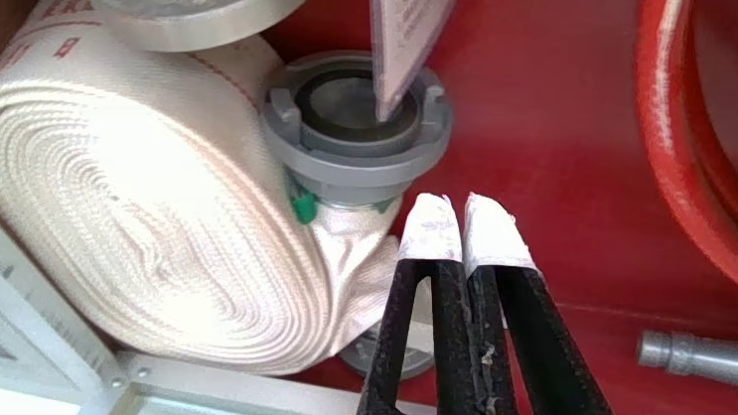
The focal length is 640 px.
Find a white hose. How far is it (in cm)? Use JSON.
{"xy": [120, 165], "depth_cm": 35.9}
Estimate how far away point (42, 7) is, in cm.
37.4
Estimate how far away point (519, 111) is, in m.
0.424
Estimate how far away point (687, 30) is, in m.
0.236
